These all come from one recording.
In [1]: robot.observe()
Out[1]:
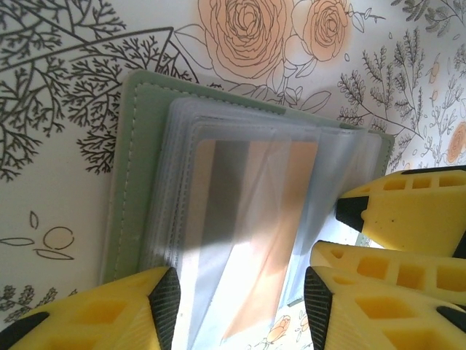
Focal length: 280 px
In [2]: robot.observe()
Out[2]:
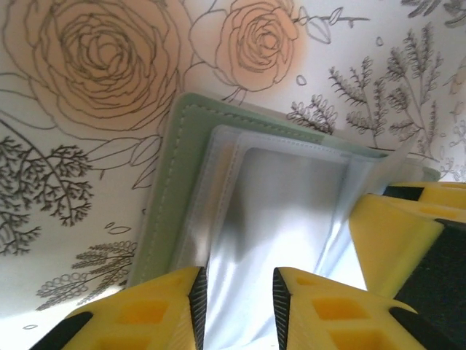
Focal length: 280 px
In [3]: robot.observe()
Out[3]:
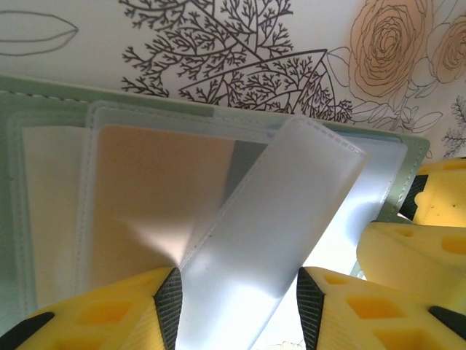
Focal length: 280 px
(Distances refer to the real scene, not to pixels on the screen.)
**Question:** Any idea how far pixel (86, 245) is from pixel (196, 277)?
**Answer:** 3.9 centimeters

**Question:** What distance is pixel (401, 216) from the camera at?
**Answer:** 13.8 centimeters

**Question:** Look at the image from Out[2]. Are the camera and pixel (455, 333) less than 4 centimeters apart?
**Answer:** No

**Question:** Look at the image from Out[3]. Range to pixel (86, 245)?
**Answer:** 8.2 centimeters

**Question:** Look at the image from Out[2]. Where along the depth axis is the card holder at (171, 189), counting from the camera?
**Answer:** 8.6 centimeters

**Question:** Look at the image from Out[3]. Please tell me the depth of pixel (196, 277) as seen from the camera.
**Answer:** 10.1 centimeters

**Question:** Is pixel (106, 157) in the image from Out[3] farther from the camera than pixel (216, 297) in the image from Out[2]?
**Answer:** No

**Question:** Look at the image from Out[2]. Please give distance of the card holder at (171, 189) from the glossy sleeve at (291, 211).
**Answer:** 4.6 centimeters

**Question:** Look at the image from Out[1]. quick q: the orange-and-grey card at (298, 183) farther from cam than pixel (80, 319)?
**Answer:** Yes

